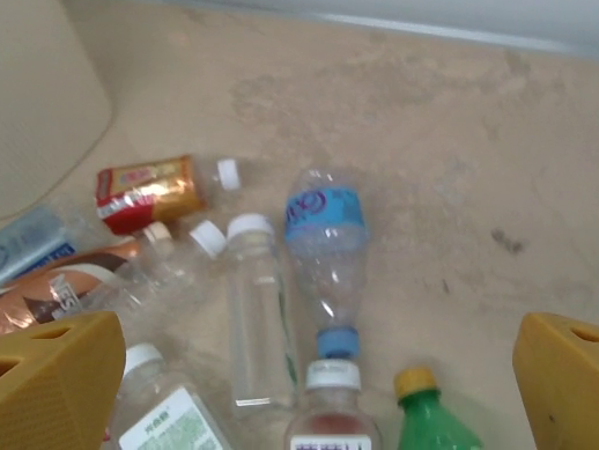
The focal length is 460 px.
From the camera's view, the blue cap at (337, 342) is located, with respect to the hand, on the right.
Measured along the camera's axes, the move that sends the white cap at (326, 374) to where the blue cap at (337, 342) is comes to 0.008 metres right, 0.016 metres up and 0.015 metres forward.
